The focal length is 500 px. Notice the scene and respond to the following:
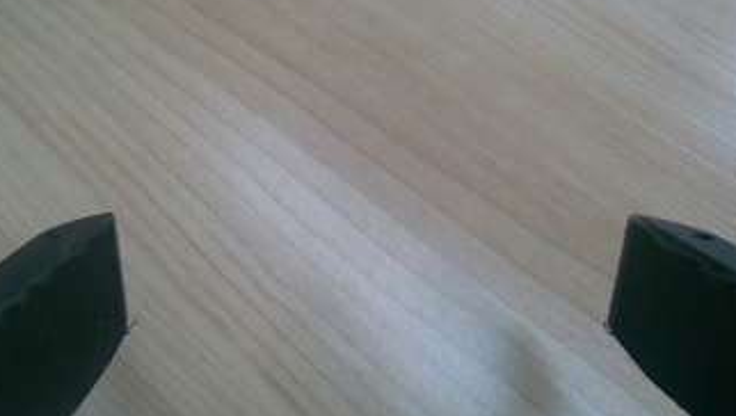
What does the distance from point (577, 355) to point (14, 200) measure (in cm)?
16.5

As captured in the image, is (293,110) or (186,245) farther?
(293,110)

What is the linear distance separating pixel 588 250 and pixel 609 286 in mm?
11

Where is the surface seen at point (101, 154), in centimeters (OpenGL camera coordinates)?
(-8.5, 1.7, -15.1)

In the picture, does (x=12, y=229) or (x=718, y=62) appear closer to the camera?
(x=12, y=229)

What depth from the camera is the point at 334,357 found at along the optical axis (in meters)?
0.125

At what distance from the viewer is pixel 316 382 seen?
12.2 centimetres

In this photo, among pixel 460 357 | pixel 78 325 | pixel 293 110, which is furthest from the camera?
pixel 293 110

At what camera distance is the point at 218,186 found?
14.7cm

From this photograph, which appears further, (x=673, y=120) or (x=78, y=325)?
(x=673, y=120)

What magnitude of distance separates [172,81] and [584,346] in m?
0.148

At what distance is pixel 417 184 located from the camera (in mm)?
148

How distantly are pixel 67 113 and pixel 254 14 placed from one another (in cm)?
7.5

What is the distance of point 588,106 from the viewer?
0.536 feet

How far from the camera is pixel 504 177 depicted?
0.493 ft

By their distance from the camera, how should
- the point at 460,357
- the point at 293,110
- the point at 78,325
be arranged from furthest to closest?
the point at 293,110 → the point at 460,357 → the point at 78,325

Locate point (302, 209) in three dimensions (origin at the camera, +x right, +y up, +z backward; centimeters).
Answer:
(-1.9, 0.0, -14.4)

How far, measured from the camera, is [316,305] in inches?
5.14

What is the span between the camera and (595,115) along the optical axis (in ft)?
0.531

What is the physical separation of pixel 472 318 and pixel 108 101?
0.135m

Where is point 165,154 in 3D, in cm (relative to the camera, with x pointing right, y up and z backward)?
(-6.4, 1.7, -15.1)

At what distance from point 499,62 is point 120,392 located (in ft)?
0.497

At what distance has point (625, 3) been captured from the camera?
7.32 inches
